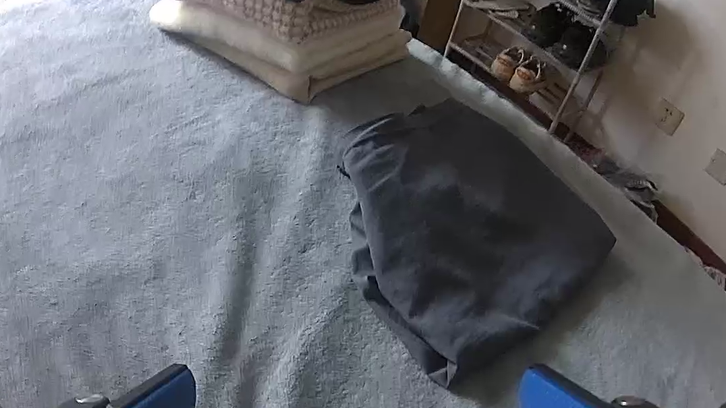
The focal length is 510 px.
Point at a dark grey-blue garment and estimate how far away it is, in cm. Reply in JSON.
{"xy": [471, 242], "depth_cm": 42.4}
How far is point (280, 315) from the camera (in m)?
0.389
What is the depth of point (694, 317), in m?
0.471
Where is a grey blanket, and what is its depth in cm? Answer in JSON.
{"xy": [55, 202], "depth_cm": 41.4}
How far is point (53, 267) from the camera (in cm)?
37.1
